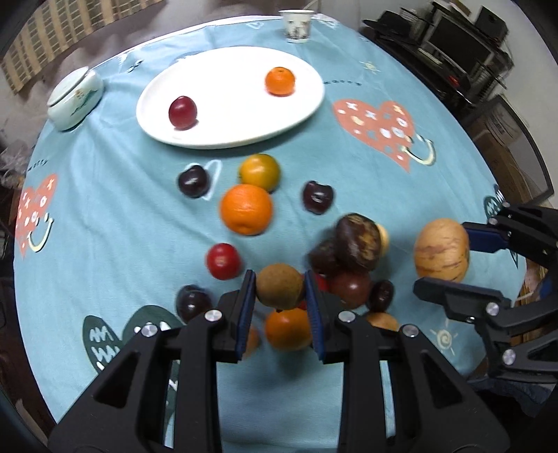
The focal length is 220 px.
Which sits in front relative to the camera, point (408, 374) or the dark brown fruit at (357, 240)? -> It looks like point (408, 374) is nearer.
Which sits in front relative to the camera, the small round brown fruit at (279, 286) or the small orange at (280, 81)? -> It looks like the small round brown fruit is nearer.
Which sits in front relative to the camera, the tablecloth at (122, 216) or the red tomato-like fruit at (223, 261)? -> It looks like the red tomato-like fruit is nearer.
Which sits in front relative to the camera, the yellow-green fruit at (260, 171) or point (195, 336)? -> It looks like point (195, 336) is nearer.
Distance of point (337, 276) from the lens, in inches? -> The camera is 6.4 inches from point (337, 276).
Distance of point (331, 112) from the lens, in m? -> Its depth is about 0.264 metres.
